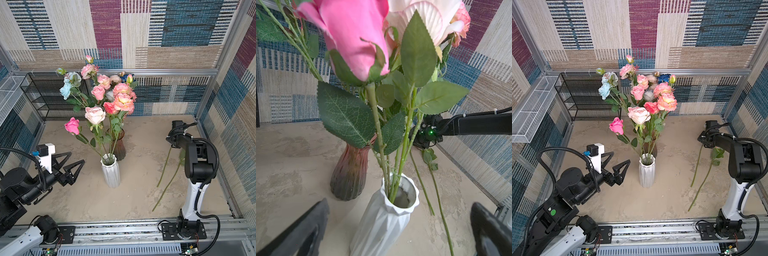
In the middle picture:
> Shift the hand to face the white faceted vase near [379, 227]: how much over and up or down (centimeters)? Roughly is fine. Answer in JSON. Positive means right and up.
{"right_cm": -3, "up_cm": -16}
> Given the gripper's current pointing direction, how far ahead of the fingertips is the white faceted vase near [379, 227] (centimeters)? Roughly is fine. Answer in JSON.
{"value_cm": 9}
